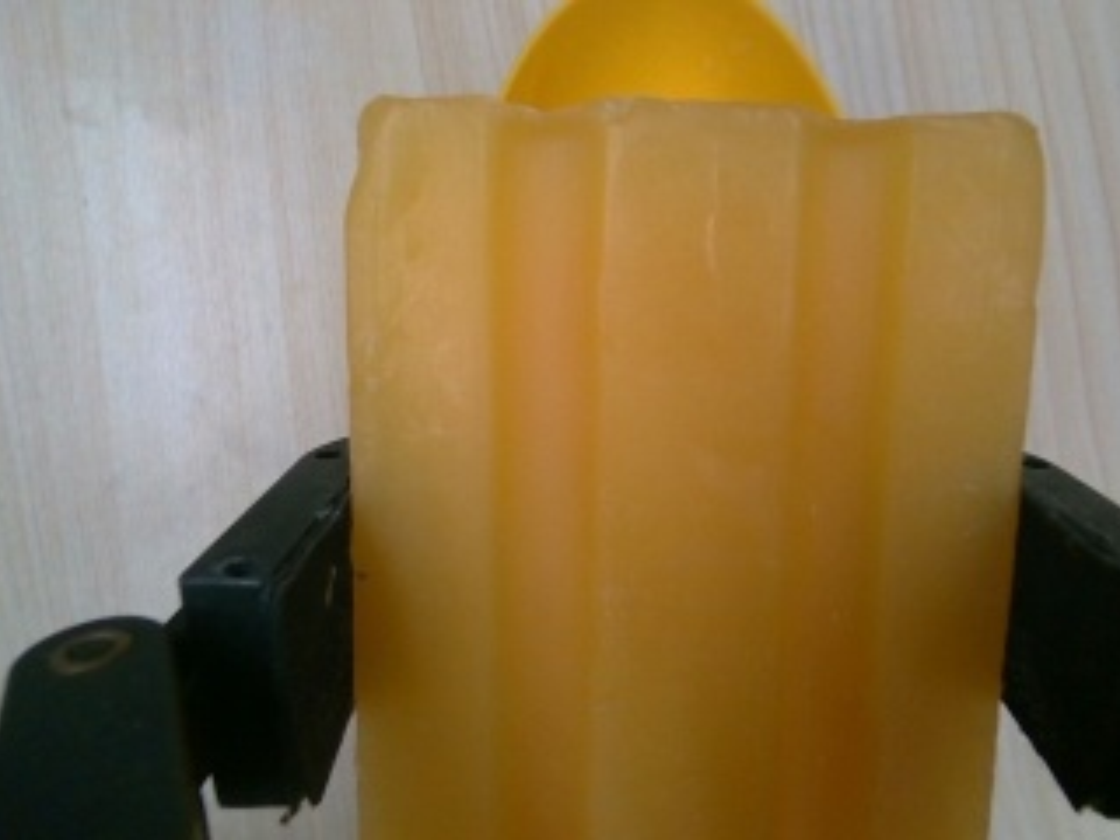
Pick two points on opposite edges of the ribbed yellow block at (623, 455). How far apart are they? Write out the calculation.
Actual size ≈ 6.7 cm
Edge pixels: (351, 455), (1020, 455)
Apparent size = 1020 - 351 = 669 px
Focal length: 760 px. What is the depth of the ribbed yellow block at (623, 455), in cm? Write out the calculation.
Distance = focal length · actual size / apparent size = 760 · 6.7 / 669 = 7.6 cm
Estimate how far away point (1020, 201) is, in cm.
7.3
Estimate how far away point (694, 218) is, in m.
0.070
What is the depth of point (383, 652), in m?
0.078
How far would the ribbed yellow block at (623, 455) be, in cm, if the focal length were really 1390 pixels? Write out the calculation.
Distance = focal length · actual size / apparent size = 1390 · 6.7 / 669 = 13.9 cm
